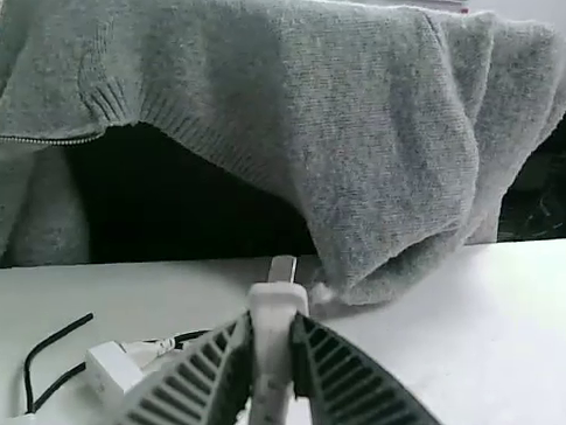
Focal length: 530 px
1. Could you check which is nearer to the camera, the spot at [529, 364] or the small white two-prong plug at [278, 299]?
The small white two-prong plug at [278, 299].
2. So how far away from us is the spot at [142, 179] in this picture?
Around 19.6 inches.
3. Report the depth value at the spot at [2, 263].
Its depth is about 20.8 inches.
